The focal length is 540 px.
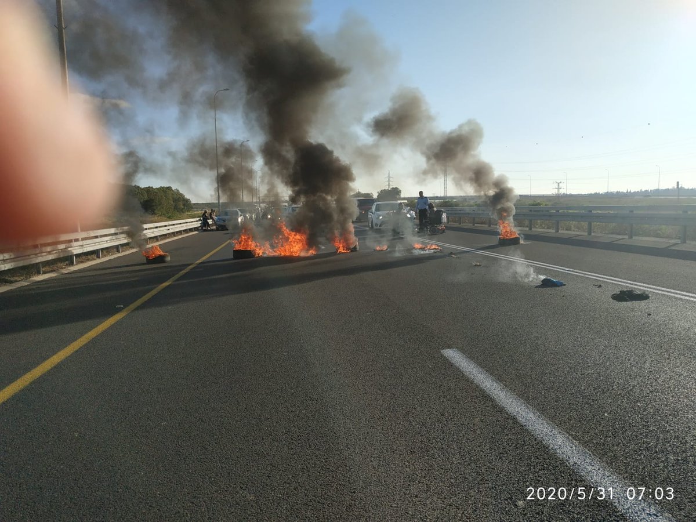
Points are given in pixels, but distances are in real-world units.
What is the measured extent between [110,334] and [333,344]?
283 cm

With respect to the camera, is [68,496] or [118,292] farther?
[118,292]

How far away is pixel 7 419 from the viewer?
3836 millimetres

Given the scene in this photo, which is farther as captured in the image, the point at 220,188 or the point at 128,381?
the point at 220,188

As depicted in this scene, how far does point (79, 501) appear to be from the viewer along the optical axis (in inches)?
107

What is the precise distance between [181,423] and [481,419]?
6.62ft

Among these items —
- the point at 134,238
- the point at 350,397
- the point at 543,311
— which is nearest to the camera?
the point at 350,397

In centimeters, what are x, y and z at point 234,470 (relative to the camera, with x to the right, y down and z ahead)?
(-63, 116, 301)

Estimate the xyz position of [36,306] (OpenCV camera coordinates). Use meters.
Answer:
(-5.00, 0.73, 8.69)

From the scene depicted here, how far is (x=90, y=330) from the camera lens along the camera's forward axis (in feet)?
22.3

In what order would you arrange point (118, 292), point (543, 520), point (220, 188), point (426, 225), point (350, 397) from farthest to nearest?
point (220, 188), point (426, 225), point (118, 292), point (350, 397), point (543, 520)

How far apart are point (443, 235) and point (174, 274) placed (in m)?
13.3

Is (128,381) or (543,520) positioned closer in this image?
(543,520)

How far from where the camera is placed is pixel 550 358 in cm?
499

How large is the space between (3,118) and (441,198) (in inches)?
1394

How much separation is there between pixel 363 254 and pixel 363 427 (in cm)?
1241

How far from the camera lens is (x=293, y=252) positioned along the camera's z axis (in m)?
16.5

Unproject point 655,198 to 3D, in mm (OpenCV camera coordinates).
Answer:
(42210, -8649, 74438)

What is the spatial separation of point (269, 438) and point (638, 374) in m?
3.08

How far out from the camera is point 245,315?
24.7ft

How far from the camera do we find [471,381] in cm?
436

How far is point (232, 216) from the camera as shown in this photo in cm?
3422

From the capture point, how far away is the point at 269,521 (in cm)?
252
